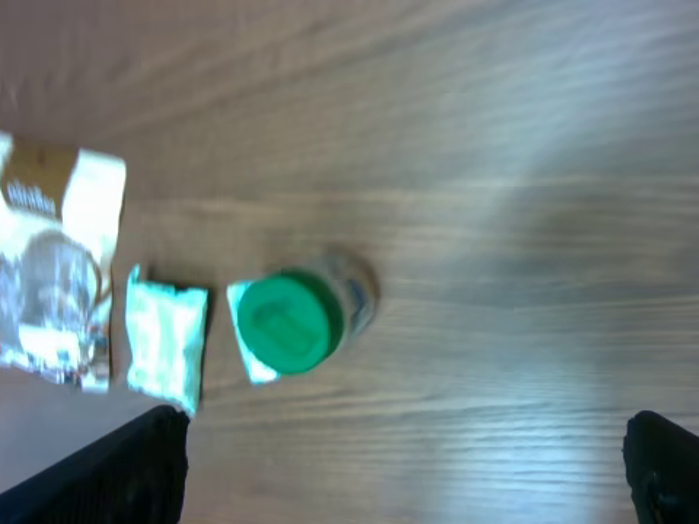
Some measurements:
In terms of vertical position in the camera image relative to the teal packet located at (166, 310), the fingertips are further down.
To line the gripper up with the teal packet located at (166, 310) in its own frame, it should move 212 mm to the left and 132 mm down.
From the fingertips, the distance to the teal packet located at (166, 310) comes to 366 mm.
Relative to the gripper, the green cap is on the left.
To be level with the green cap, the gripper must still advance 179 mm.
